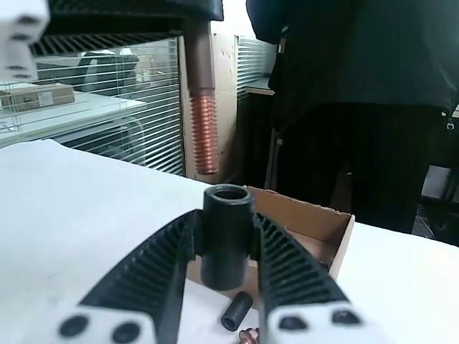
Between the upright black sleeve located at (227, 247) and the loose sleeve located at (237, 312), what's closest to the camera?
The upright black sleeve is closest.
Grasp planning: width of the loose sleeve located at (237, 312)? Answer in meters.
It's about 0.017 m across.
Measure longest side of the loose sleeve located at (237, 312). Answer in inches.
1.5 in or so.
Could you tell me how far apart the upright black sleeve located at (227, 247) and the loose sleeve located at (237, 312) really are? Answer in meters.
Around 0.197 m, point to point.
